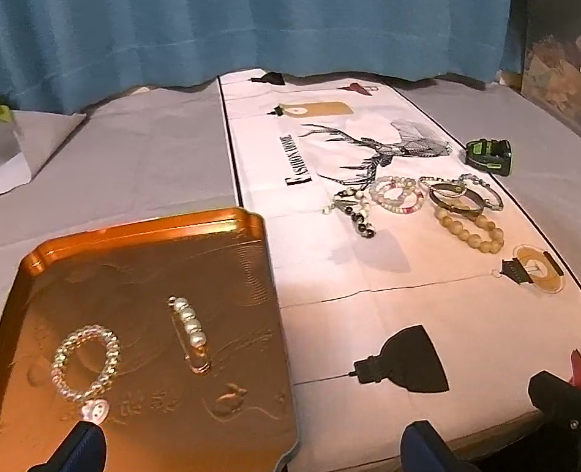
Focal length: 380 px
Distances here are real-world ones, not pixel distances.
The distance separating the point at column 107, row 367 and the point at column 40, row 363 is roughly 6.9 cm.
The distance separating the point at column 411, row 408 and the point at column 39, row 81 is roughly 78.5 cm.
The distance separating the point at column 472, row 129 and the point at column 412, row 246 is roughly 34.3 cm.
